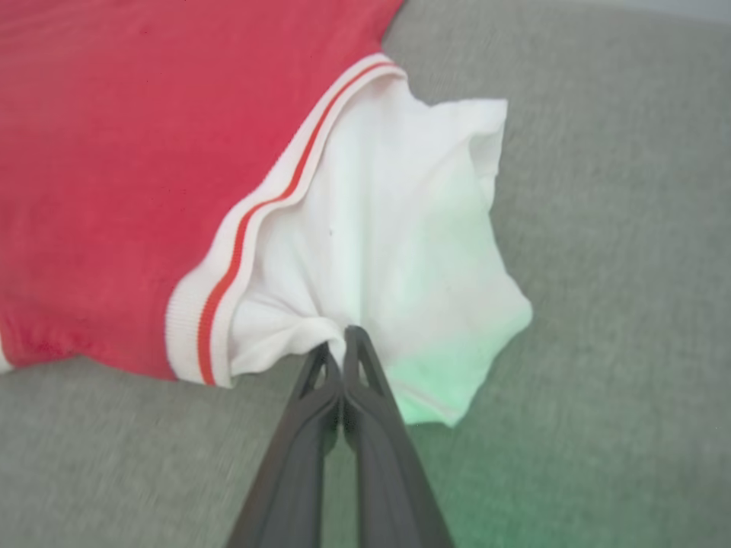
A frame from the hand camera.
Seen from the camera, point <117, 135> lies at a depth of 0.17 m.
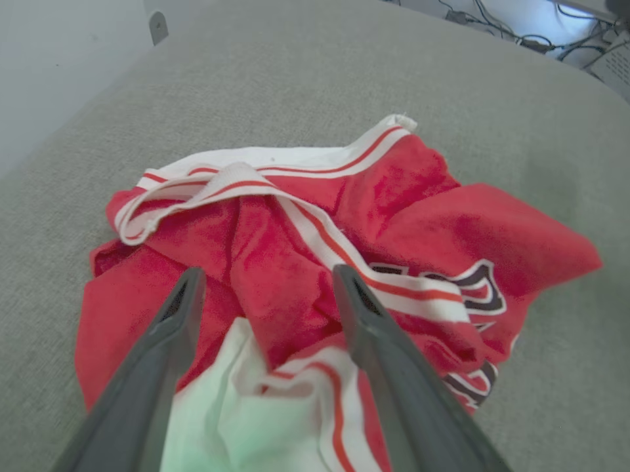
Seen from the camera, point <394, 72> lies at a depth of 0.30 m.
